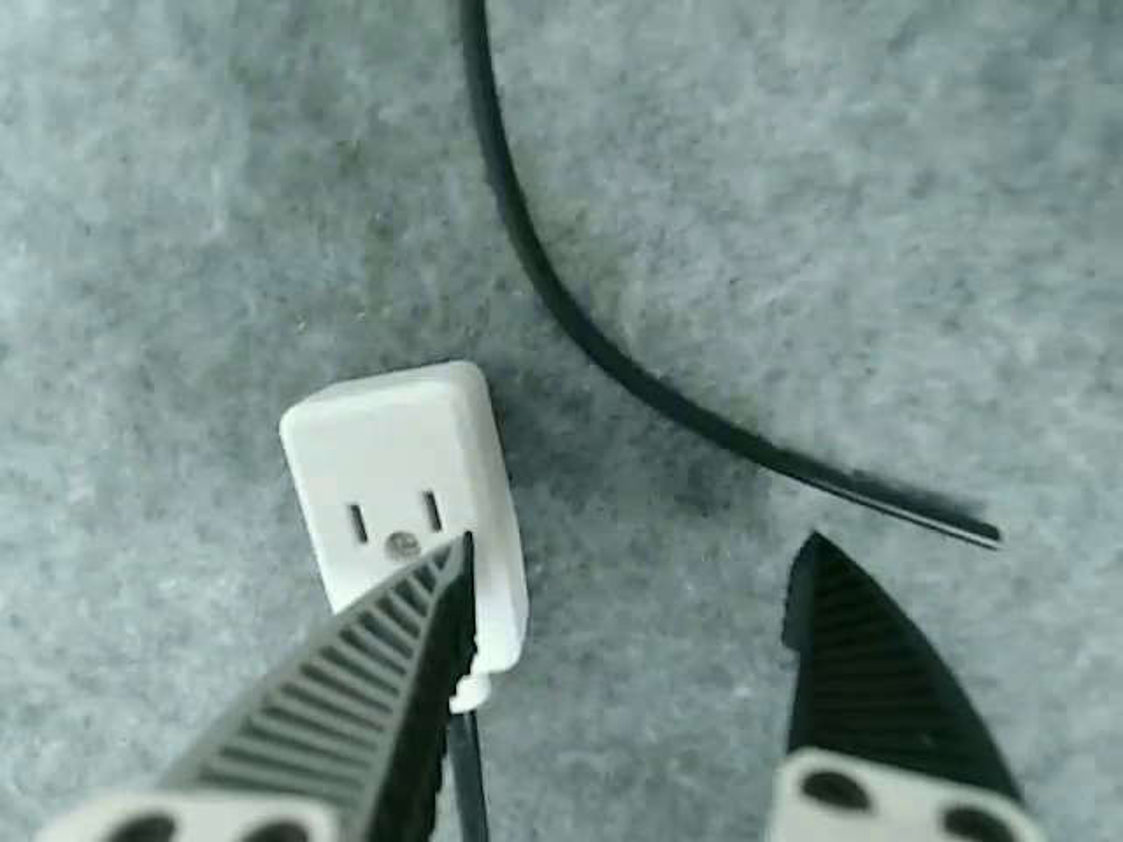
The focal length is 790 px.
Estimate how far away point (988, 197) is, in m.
0.119
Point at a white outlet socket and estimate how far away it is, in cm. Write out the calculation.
Location: (400, 492)
Edges: (320, 566), (516, 521)
Span in pixels = √((516 - 320)² + (566 - 521)²) = 201 px
True span ≈ 3.4 cm
Depth = focal length · true span / span in pixels = 790 · 3.4 / 201 = 13.4 cm
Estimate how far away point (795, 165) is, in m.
0.122
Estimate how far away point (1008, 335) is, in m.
0.124
